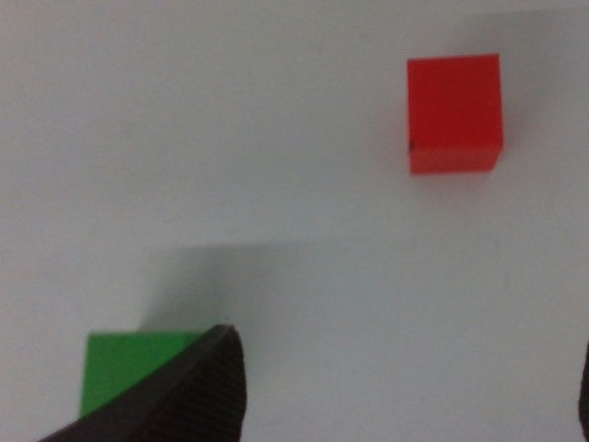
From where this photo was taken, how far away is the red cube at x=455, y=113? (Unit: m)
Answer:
0.289
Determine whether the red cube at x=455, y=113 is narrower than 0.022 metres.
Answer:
nope
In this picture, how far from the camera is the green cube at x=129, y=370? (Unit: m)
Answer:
0.270
